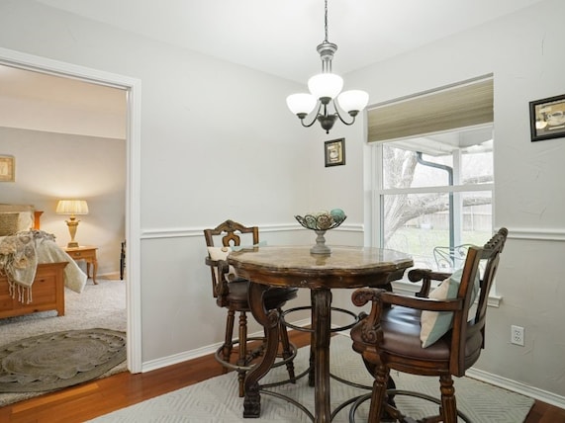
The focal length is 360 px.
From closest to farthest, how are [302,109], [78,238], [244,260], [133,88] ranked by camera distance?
[244,260]
[302,109]
[133,88]
[78,238]

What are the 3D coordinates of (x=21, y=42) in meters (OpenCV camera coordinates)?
(-1.55, -1.00, 2.11)

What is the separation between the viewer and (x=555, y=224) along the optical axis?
215cm

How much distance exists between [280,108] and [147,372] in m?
2.50

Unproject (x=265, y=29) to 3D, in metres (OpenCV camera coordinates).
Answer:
(-0.12, -1.28, 2.53)

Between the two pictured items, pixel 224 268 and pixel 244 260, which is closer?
pixel 244 260

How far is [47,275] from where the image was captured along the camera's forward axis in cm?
381

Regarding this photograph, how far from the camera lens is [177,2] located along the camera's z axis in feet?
7.24

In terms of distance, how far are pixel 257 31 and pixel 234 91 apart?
64cm

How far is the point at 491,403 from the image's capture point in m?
2.14

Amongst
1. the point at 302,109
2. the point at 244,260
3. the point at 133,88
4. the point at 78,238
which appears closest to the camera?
the point at 244,260

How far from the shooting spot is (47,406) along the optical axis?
2098 millimetres

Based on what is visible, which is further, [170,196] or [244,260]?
[170,196]

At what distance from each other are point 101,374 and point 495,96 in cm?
326

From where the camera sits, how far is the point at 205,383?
2350 millimetres

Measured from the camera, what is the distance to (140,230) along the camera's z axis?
2557 millimetres

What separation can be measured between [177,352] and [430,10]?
117 inches

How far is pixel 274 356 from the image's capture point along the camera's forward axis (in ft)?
6.37

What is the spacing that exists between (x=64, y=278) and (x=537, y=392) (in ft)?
14.4

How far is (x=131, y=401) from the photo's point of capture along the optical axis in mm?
2138

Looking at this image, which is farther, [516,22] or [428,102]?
[428,102]

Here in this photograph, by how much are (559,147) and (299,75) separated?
2.14 m

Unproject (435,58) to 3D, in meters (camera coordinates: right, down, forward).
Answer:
(1.15, -1.15, 2.73)
